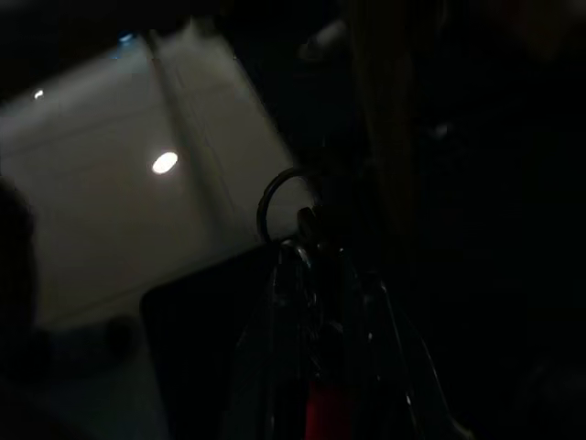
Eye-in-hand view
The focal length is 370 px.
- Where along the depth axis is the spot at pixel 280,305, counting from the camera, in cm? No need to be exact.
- Around 8 centimeters.
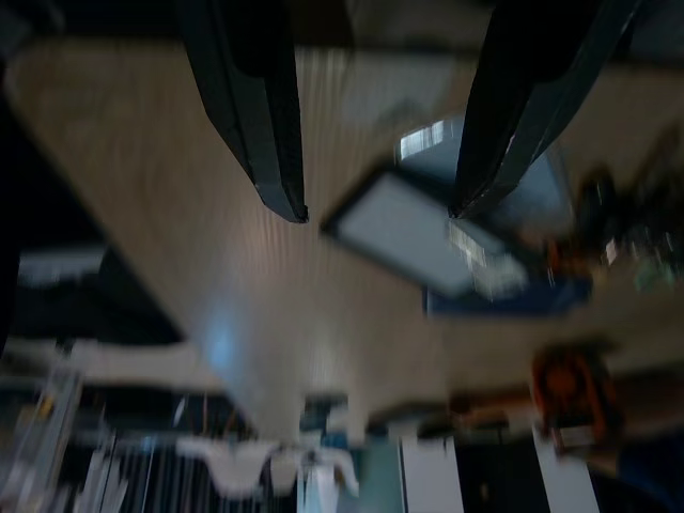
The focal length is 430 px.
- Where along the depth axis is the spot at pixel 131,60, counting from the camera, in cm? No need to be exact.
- Around 15 centimeters.
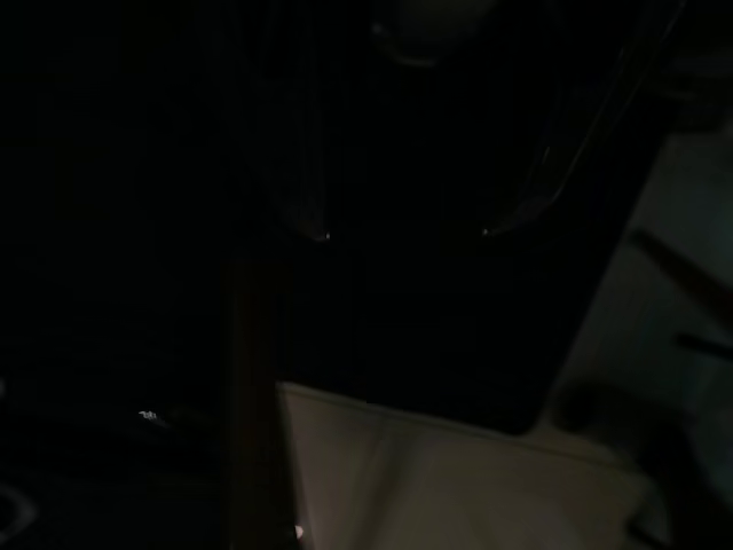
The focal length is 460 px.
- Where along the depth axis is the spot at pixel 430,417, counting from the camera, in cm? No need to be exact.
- Around 85 centimeters.
